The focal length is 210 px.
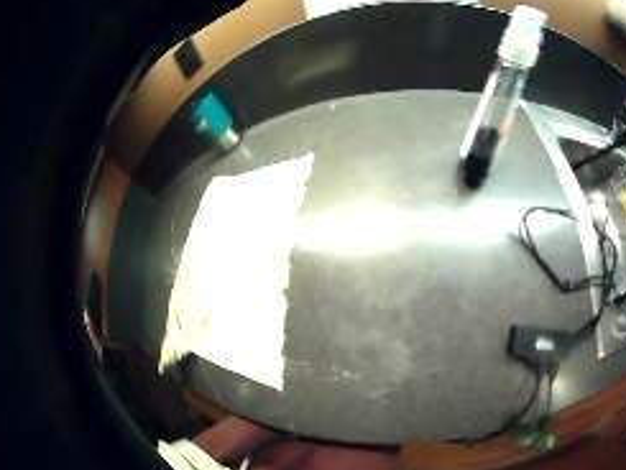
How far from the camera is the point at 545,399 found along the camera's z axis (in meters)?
0.081

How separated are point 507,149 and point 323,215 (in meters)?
0.334

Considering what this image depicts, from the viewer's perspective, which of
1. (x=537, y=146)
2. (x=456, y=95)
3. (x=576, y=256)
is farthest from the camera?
(x=456, y=95)

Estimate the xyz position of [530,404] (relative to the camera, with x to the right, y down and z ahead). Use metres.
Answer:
(0.233, 0.220, 0.092)

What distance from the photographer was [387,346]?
0.216 meters

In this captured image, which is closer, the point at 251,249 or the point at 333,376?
the point at 333,376

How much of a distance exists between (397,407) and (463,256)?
0.699 feet

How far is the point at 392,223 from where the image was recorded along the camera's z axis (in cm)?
27.2

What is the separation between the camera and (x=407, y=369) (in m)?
0.195

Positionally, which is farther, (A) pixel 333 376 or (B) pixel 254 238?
(B) pixel 254 238

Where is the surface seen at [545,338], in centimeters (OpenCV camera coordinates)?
(24.9, 12.4, 10.8)

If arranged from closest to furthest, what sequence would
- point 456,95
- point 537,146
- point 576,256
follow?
point 576,256 < point 537,146 < point 456,95

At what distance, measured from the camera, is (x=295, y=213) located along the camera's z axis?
0.362 m

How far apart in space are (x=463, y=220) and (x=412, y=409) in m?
0.260

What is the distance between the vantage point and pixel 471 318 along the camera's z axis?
177 millimetres

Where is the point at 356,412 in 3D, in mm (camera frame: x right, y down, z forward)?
(29, 225, 204)

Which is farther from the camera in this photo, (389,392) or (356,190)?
(356,190)

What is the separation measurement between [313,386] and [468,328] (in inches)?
8.78

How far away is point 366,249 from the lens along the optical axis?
10.87 inches

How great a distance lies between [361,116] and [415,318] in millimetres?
405

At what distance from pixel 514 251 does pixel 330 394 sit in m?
0.315

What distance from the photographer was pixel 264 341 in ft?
0.997

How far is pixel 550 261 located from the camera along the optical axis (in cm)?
14.0
